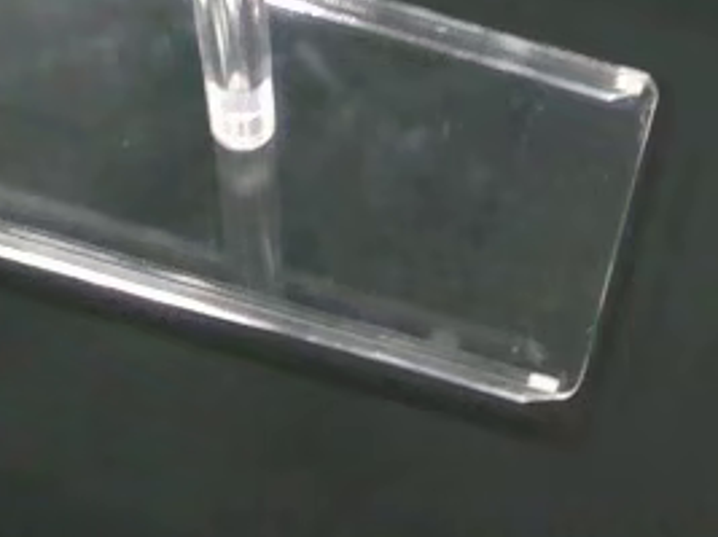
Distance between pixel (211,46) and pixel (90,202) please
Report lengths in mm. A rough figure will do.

59 millimetres.

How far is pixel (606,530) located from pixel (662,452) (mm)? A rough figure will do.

24 millimetres.

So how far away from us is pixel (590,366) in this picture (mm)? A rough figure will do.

402 millimetres.

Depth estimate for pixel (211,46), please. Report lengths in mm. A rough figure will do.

380 millimetres.

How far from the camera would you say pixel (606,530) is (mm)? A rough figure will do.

385 millimetres.

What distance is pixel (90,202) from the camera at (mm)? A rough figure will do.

416 millimetres.

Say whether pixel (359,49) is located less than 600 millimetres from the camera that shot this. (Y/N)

Y.

